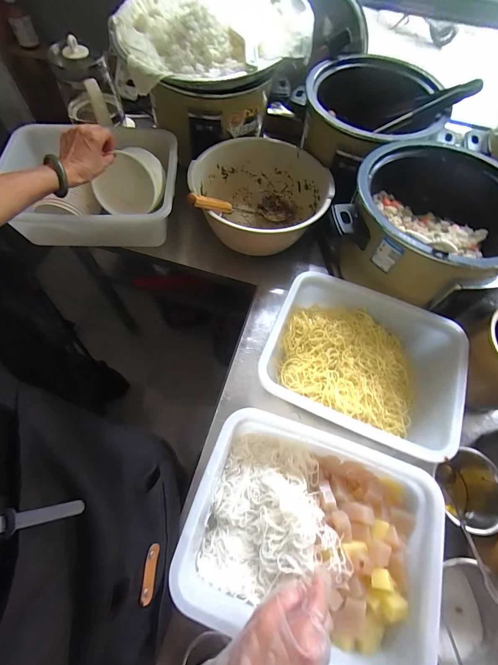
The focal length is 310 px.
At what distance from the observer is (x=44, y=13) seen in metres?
0.89

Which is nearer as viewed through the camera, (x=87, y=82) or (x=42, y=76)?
(x=87, y=82)

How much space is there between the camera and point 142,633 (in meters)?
0.36

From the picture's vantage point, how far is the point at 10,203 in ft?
1.41

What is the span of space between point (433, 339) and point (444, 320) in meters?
0.06

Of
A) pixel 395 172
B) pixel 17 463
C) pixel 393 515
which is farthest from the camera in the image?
pixel 395 172

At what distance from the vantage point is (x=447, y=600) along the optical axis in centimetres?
49.5

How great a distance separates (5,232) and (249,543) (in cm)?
94.2

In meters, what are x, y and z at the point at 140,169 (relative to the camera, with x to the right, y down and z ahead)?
(-0.229, -0.345, 0.654)

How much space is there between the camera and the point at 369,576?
0.44 m

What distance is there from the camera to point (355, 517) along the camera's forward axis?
471mm

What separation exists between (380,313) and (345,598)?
47.7 centimetres

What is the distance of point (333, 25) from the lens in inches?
30.97

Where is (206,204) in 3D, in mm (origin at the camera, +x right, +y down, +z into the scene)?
(-86, -261, 631)

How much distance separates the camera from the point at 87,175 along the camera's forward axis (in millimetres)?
551

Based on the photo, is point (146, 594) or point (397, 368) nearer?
point (146, 594)

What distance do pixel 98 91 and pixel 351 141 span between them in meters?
0.63

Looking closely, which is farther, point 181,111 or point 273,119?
point 273,119

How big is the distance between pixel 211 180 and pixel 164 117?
21.0 centimetres

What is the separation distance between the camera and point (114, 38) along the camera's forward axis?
61.4 centimetres

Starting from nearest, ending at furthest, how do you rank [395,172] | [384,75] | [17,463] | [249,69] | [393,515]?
[17,463], [393,515], [249,69], [395,172], [384,75]

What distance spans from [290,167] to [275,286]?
0.34 m

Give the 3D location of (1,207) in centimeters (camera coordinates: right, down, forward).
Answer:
(-33.6, -16.9, 41.9)
